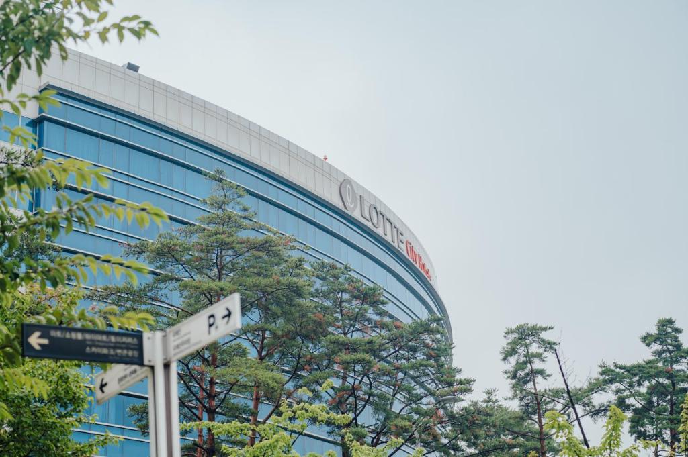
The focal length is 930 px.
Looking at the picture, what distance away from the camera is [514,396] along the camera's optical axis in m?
37.0

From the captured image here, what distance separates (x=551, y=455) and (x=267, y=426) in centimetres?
1849

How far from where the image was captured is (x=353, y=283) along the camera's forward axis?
3347cm

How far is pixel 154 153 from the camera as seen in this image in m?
39.9

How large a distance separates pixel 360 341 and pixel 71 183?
12514mm

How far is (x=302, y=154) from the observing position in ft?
160

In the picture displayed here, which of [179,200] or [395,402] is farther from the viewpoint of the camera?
[395,402]

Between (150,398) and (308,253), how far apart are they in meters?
40.8

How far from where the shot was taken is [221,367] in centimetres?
2747

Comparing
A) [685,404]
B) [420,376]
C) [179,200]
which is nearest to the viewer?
[685,404]

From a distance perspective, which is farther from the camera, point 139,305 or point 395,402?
point 395,402

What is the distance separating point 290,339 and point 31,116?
14.8 m

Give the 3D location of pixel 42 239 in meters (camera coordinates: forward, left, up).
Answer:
(7.75, 2.50, -0.09)

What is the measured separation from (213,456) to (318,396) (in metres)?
5.57

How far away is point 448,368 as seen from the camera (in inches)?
1289

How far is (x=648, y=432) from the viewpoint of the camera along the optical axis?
4006 centimetres

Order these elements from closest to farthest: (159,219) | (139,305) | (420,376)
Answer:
(159,219)
(139,305)
(420,376)

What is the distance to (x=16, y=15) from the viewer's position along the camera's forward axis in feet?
25.7

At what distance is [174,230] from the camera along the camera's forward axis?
34281 mm

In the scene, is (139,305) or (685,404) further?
(139,305)

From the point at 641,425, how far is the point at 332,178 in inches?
807

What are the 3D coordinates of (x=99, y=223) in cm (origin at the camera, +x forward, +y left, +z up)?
(3641, 954, 21)

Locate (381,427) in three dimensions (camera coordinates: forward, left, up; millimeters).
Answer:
(31344, -1273, -6671)
